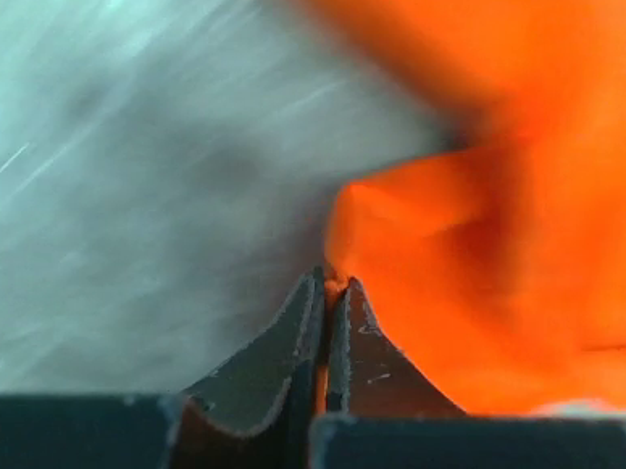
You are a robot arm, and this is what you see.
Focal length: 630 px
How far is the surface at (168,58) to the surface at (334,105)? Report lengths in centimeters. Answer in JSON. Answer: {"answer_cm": 4.8}
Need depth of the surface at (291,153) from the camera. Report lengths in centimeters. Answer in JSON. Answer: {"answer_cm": 18.1}
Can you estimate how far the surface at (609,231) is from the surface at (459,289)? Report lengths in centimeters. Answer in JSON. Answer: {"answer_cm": 5.9}
